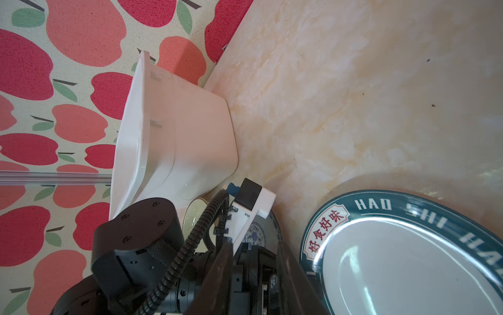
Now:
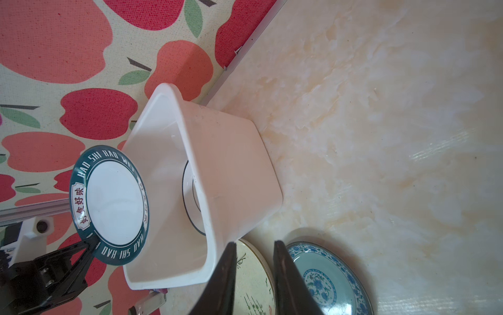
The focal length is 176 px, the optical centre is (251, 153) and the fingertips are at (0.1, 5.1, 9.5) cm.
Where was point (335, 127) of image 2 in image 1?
[275, 91]
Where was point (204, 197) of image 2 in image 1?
[142, 117]
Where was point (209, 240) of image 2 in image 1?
[138, 150]
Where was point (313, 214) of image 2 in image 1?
[257, 171]
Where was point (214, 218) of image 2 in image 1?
[145, 134]
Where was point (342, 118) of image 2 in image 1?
[280, 82]
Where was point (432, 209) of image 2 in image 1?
[334, 146]
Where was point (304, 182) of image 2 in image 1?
[253, 143]
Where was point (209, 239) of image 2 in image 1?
[138, 149]
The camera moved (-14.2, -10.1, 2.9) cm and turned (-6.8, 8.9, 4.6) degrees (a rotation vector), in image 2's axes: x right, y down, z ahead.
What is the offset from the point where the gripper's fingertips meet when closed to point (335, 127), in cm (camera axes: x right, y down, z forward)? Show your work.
In image 1: (275, 91)
Lens distortion: small
Corrected for the turn = (275, 91) rotated by (6.8, -8.9, -4.6) degrees = (242, 66)
Parallax in x = 242 − 335 = -93 px
Pixels from centre = 242 − 251 = -9 px
Depth = (focal length × move right − pixels from centre × move ahead) / parallax = (176 × (-14.2) − (-9) × 2.9) / (-93) = (-2499.2 − (-26.1)) / (-93) = -2473.1 / (-93) = 26.6 cm
Right of the camera ≈ 12.7 cm
Down from the camera ≈ -3.6 cm
From the fingertips = (right, down, depth) − fingertips = (12.7, -3.6, 26.6) − (0.1, 5.1, 9.5) = (12.6, -8.7, 17.1) cm
Between the fingers? no
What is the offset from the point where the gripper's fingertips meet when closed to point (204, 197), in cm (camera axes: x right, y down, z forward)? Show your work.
In image 1: (142, 117)
Lens distortion: small
Corrected for the turn = (142, 117) rotated by (6.8, -8.9, -4.6) degrees = (91, 100)
Parallax in x = 91 − 204 = -113 px
Pixels from centre = 91 − 251 = -160 px
Depth = (focal length × move right − pixels from centre × move ahead) / parallax = (176 × (-14.2) − (-160) × 2.9) / (-113) = (-2499.2 − (-464)) / (-113) = -2035.2 / (-113) = 18.0 cm
Right of the camera ≈ -4.8 cm
Down from the camera ≈ 4.3 cm
From the fingertips = (right, down, depth) − fingertips = (-4.8, 4.3, 18.0) − (0.1, 5.1, 9.5) = (-4.9, -0.8, 8.5) cm
Between the fingers? no
